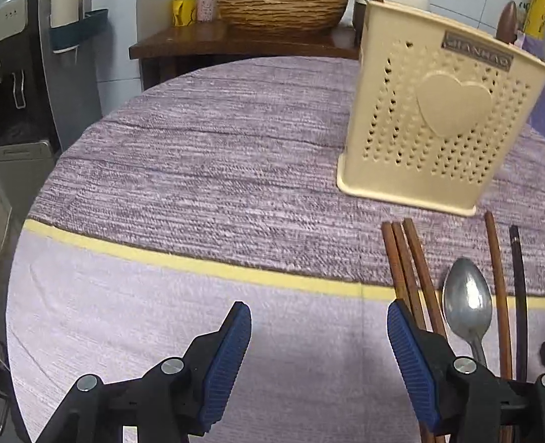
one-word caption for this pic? Tabletop
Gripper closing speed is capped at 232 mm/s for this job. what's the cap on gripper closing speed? The gripper closing speed is capped at 232 mm/s.
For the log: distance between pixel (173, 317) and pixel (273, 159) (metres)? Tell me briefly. 0.171 m
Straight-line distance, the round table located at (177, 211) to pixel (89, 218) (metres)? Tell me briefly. About 0.080 m, straight-line.
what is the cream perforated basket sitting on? It's sitting on the table.
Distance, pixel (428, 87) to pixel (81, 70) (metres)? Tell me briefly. Looks like 0.920 m.
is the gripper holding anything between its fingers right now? No, there's nothing between the fingers.
